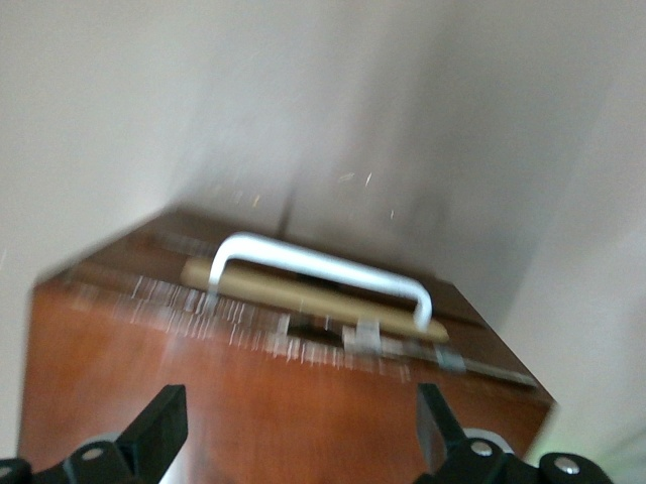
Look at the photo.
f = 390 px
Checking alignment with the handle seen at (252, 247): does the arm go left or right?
Left
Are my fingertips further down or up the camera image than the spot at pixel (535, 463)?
Up
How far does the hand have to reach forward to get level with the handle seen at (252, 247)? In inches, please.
4.5 in
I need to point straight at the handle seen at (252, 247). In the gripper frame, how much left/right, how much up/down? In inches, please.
1.6 in left, 2.0 in up
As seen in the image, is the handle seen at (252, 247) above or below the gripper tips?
Above
